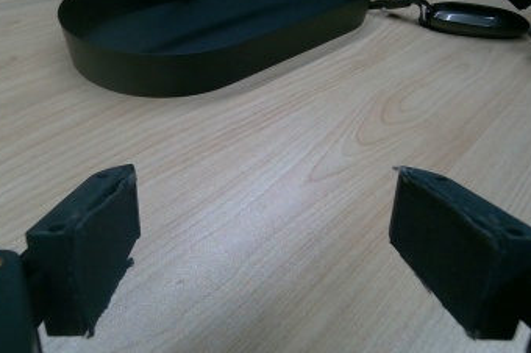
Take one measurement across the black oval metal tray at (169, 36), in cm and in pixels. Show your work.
Physical span ≈ 21.1 cm
Edge pixels: (66, 37), (333, 37)
Apparent span = 333 - 66 = 267 px
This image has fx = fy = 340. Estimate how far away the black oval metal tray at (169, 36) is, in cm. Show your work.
Depth = focal length × physical span / apparent span = 340 × 21.1 / 267 = 26.9 cm
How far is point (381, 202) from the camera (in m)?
0.175
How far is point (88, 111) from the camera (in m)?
0.217
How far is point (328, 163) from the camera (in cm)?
19.3
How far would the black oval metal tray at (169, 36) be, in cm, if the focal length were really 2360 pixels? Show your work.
Depth = focal length × physical span / apparent span = 2360 × 21.1 / 267 = 186.5 cm
